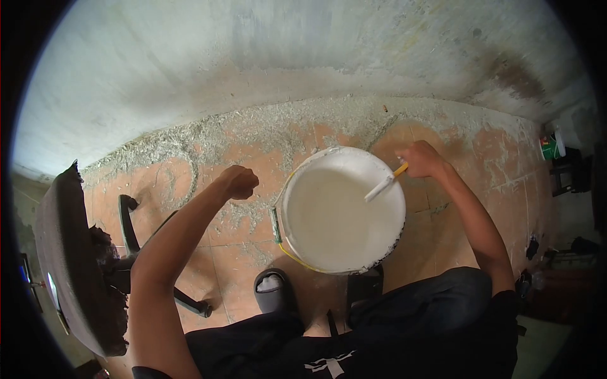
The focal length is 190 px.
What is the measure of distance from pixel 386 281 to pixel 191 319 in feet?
2.403

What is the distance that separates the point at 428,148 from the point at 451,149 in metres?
0.505

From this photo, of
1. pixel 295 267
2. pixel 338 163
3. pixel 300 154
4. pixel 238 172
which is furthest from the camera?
pixel 300 154

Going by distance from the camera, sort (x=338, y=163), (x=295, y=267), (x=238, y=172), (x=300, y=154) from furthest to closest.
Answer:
(x=300, y=154) > (x=295, y=267) > (x=338, y=163) > (x=238, y=172)

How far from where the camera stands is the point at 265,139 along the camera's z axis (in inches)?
24.87

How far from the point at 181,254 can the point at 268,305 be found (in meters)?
0.376

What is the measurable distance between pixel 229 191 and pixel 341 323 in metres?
0.564

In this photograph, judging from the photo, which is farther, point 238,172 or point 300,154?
point 300,154

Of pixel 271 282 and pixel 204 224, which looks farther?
pixel 271 282

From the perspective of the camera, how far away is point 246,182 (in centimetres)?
43.3

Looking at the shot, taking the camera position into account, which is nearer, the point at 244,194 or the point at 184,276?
the point at 244,194

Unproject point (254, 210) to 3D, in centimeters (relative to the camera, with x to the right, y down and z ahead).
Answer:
(-17.6, 7.7, 59.0)

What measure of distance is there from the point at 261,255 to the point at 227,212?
17.5cm

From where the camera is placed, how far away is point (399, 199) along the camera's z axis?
0.432m

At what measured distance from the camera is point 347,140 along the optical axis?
2.149ft

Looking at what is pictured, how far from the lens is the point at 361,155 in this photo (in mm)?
442

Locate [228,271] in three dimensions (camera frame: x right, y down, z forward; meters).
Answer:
(-0.266, 0.278, 0.547)

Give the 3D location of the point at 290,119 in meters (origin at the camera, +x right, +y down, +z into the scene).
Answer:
(-0.071, -0.235, 0.653)

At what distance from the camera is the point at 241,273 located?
1.811 feet

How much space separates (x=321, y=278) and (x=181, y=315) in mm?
570

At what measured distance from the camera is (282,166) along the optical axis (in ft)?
2.040

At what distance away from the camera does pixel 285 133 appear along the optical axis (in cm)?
64.1

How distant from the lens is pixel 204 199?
302 mm
